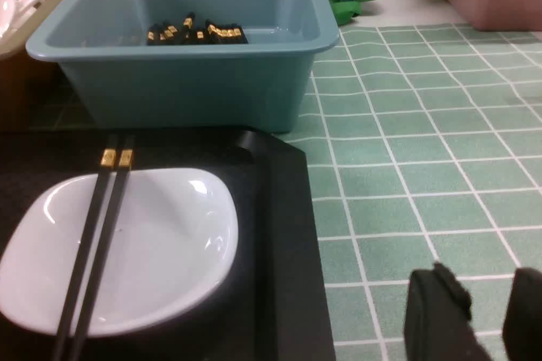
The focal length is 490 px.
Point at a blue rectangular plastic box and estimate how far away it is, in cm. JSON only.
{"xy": [147, 86], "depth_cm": 36.7}
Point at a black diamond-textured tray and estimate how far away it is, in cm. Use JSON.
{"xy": [261, 322], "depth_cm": 26.6}
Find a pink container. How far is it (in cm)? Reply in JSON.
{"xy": [504, 3], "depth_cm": 57.5}
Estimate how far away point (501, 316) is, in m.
0.28
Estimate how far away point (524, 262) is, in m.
0.31
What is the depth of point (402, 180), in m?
0.37
